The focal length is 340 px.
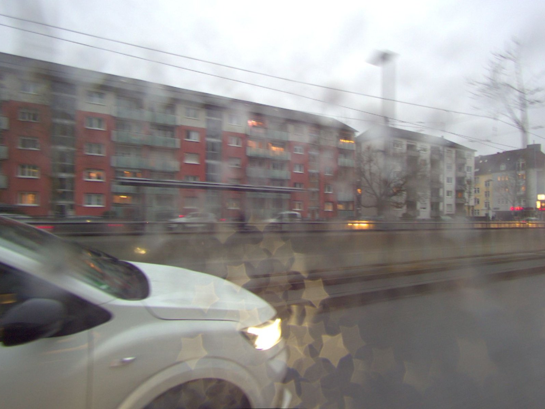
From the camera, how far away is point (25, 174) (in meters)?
32.2

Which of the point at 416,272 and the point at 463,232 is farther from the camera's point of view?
the point at 463,232

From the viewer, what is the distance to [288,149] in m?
47.8

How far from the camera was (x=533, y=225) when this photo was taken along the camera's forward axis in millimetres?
10539

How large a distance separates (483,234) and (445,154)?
66.9m

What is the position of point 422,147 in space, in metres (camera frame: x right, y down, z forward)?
(28.97, -10.56, 65.13)

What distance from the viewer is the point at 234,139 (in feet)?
152

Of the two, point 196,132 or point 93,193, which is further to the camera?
point 196,132

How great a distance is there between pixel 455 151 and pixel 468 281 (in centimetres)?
7469

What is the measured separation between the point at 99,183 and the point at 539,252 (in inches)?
1449

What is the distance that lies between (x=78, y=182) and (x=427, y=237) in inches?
1413

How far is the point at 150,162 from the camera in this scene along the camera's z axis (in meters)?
38.0

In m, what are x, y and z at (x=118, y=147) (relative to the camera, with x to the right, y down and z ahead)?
(-17.30, -6.17, 37.57)

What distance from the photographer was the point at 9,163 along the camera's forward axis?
31.6 meters

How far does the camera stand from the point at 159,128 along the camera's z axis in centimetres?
3971

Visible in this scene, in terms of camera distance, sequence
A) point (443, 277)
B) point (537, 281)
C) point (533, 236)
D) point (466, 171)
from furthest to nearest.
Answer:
point (466, 171), point (533, 236), point (537, 281), point (443, 277)

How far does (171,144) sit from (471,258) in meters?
36.0

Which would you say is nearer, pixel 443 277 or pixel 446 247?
pixel 443 277

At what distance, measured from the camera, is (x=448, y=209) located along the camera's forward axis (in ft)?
225

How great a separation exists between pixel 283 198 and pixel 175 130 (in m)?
24.8

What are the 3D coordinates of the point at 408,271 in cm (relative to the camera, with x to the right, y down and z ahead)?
(283, 134, 699)

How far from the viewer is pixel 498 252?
32.2 ft

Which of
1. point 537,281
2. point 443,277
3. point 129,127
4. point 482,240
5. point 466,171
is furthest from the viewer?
point 466,171
